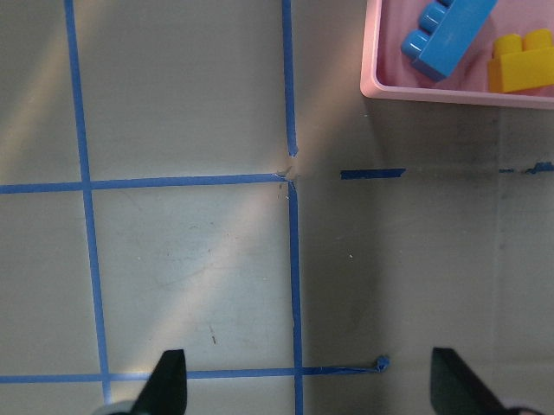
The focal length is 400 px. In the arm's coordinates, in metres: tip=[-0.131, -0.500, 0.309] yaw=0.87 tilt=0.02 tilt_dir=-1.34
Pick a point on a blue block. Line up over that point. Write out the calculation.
Blue block: at (451, 23)
Spot straight below the gripper: (293, 224)
Offset right in the picture ≈ 0.162 m
Offset up in the picture ≈ 0.213 m
Picture right, in the arm's axes = (cos(yaw), sin(yaw)) = (cos(0.87), sin(0.87)) = (0.645, 0.764)
Picture up, in the arm's axes = (-sin(yaw), cos(yaw)) = (-0.764, 0.645)
Move = offset right × picture right + offset up × picture up = 0.162 × (0.645, 0.764) + 0.213 × (-0.764, 0.645) = (-0.058, 0.261) m
Target = tip + move = (-0.131, -0.500) + (-0.058, 0.261) = (-0.189, -0.239) m
Length of the move = √((-0.058)² + 0.261²) = 0.267 m
Lined up to begin with (within 0.02 m)? 0.267 ≥ 0.02, so no
